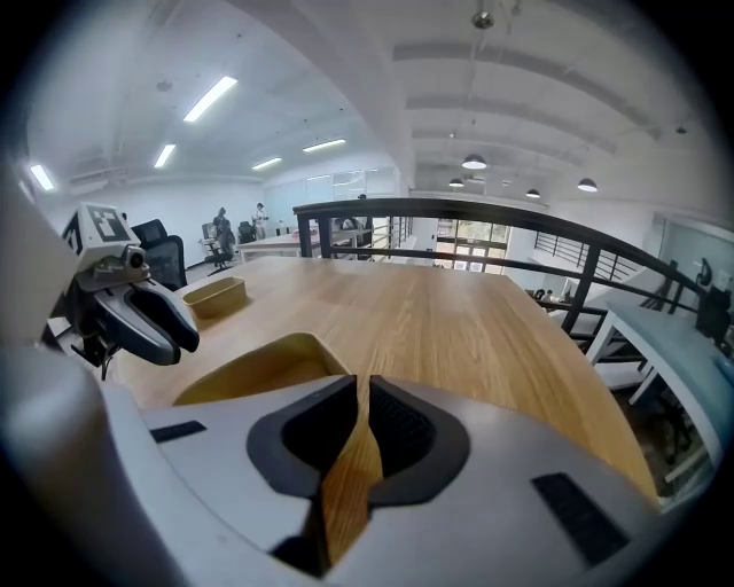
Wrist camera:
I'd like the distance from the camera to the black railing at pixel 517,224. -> It's roughly 0.560 m from the lens.
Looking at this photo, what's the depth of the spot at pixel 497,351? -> It's 0.238 m away.
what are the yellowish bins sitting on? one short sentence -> They are sitting on the wooden tabletop.
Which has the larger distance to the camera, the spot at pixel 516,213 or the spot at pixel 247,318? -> I think the spot at pixel 516,213.
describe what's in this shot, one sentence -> A fisheye wrist view over a wooden table with two yellowish bins, a second robot gripper on the left, and a bright white office with a dark railing and people in the background.
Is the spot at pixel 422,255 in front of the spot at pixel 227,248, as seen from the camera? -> yes
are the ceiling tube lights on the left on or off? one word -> on
